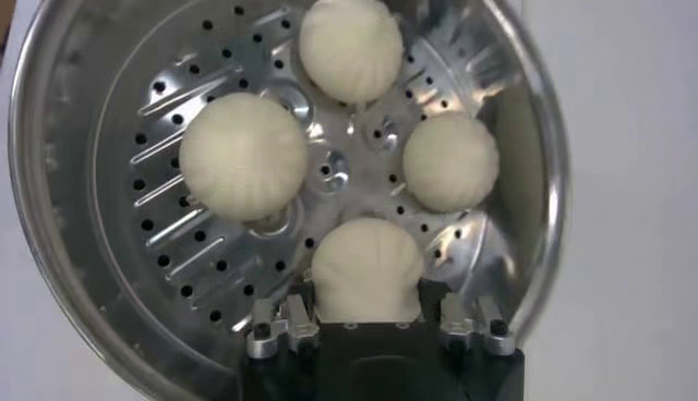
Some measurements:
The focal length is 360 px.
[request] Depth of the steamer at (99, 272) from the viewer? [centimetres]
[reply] Around 18.6 cm.
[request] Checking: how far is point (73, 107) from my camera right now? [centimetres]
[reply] Around 19.0 cm.
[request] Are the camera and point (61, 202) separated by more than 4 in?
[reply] Yes.
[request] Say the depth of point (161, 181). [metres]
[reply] Around 0.223 m.
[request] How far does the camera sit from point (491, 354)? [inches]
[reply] Around 5.8 in.
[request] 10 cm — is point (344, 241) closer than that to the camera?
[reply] No.
